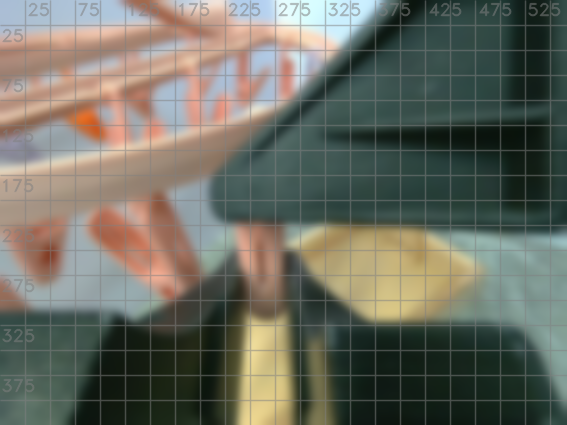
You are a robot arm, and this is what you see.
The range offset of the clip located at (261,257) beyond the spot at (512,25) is 1.6 in.
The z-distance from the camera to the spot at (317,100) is 3.5 in.
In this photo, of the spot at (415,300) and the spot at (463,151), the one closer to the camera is the spot at (463,151).
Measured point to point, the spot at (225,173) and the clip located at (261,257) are 1.3 in apart.
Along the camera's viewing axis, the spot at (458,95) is 3.1 in out.
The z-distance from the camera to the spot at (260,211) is 3.6 in.
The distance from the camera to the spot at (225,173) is 3.8 in.
